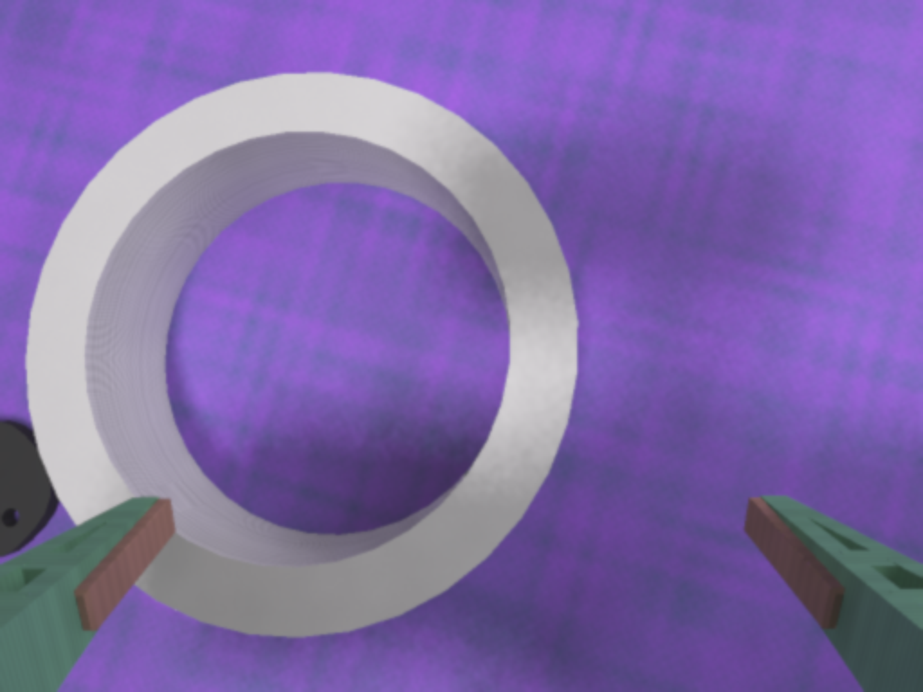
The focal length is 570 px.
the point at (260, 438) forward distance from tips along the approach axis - 30 millimeters
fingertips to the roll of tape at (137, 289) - Left 64 millimeters / up 31 millimeters / forward 31 millimeters
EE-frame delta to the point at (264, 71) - Left 45 millimeters / up 76 millimeters / forward 62 millimeters
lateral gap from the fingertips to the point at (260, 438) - Left 43 millimeters
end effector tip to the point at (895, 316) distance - 95 millimeters
